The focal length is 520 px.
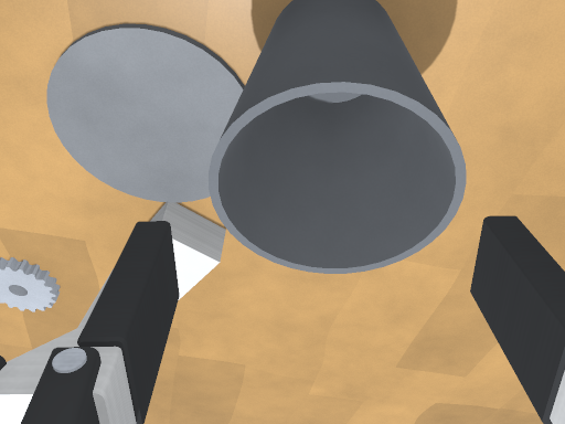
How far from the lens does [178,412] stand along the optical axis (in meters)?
0.491

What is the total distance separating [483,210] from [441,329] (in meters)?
0.118

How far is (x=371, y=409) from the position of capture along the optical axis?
46.3 cm

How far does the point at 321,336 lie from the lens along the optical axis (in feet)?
1.261

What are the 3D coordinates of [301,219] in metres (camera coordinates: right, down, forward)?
(0.007, 0.003, 0.197)

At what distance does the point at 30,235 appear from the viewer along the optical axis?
0.324 m

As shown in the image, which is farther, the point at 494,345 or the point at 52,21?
the point at 494,345

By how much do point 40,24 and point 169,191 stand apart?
101 mm

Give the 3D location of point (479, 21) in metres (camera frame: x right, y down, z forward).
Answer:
(0.080, -0.078, 0.213)

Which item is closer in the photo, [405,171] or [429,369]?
[405,171]

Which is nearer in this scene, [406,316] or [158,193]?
[158,193]

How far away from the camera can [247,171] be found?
0.187 metres

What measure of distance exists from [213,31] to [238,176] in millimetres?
78

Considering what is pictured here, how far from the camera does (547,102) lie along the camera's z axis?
23.7 centimetres

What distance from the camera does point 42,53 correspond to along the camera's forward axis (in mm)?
235

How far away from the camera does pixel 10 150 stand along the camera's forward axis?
0.276 m

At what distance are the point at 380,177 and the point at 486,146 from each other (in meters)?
0.084
